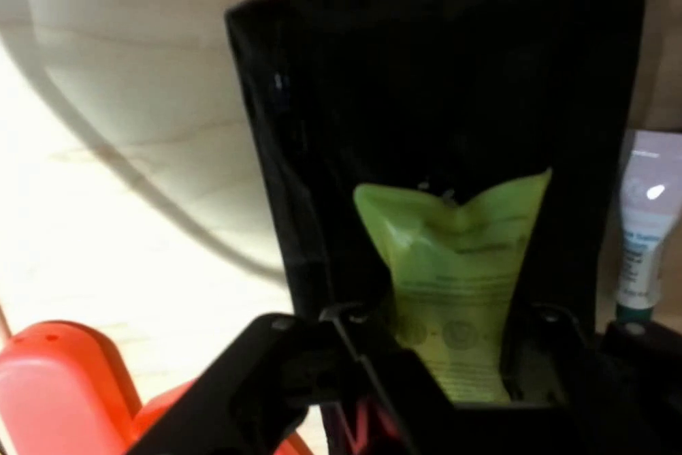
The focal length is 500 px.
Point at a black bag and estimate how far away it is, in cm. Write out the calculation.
Position in the image: (437, 96)
Edges: (261, 165), (616, 165)
Size in the image = 616 − 261 = 355 px
True size ≈ 10.5 cm
Distance = focal length × true size / size in the image = 500 × 10.5 / 355 = 14.8 cm
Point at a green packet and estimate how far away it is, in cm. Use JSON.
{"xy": [452, 247], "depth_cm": 13.8}
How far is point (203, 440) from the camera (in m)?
0.086
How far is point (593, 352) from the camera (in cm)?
10.5
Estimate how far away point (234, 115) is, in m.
0.143
